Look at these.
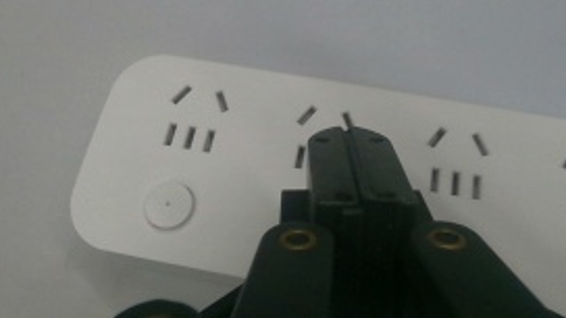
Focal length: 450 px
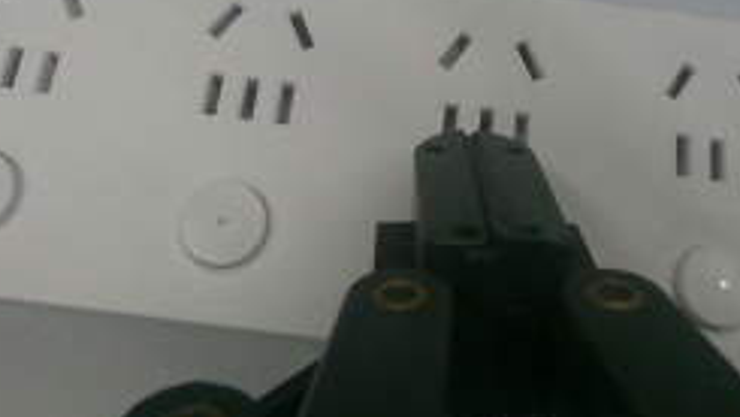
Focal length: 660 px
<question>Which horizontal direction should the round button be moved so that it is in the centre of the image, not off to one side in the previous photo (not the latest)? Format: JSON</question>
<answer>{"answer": "right"}</answer>
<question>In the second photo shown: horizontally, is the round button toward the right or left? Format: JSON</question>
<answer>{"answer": "left"}</answer>
